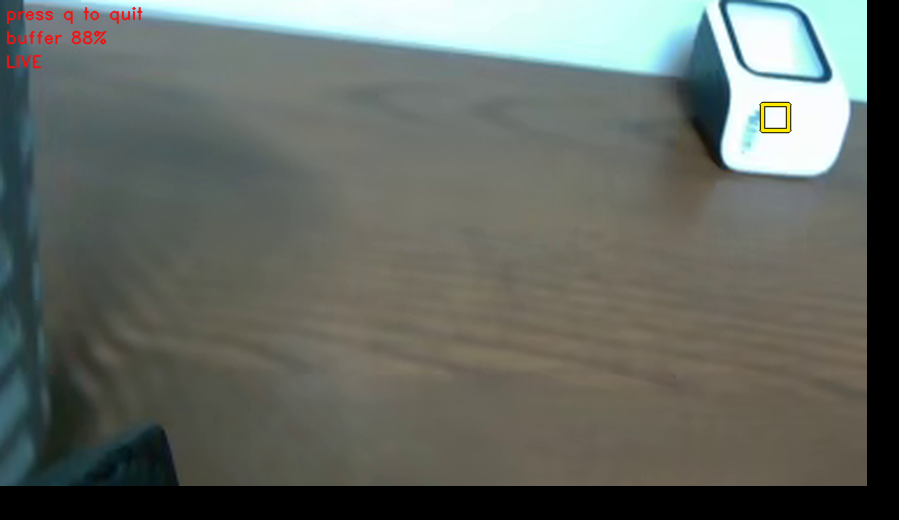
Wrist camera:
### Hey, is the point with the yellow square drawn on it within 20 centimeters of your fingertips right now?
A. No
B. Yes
A. No

